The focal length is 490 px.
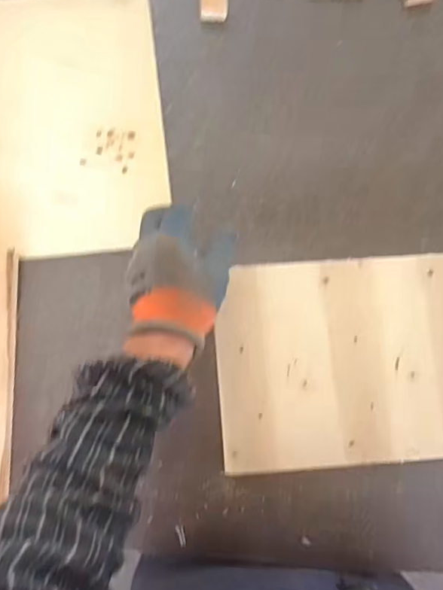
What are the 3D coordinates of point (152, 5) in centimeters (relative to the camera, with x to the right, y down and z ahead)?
(-8.0, -34.1, 61.0)

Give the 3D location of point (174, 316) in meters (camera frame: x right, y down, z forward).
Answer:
(-0.042, 0.021, 0.444)

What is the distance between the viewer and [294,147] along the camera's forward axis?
0.585 m

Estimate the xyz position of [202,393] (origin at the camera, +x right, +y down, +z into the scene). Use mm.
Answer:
(-21, 116, 562)

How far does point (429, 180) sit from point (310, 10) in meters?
0.250

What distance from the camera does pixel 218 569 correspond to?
0.542m

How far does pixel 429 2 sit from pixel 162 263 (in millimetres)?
471

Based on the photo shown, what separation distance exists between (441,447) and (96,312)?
0.420 meters

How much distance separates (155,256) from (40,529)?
0.234 meters

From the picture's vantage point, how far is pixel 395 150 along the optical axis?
1.917 feet

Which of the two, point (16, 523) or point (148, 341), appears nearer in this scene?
point (16, 523)

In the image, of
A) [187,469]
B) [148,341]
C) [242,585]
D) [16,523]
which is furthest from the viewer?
[187,469]

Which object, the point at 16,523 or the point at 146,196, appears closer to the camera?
the point at 16,523

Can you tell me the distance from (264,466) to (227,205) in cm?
30.1

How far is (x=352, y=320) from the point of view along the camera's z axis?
54.7 cm

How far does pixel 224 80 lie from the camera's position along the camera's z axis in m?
0.600

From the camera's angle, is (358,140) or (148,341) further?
(358,140)

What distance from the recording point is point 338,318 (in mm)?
548

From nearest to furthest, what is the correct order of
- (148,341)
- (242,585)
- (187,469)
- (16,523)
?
1. (16,523)
2. (148,341)
3. (242,585)
4. (187,469)

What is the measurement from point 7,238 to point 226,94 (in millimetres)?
302

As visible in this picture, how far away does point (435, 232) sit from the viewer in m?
0.584

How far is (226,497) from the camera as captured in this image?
55.3 centimetres

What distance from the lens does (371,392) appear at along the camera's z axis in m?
0.538
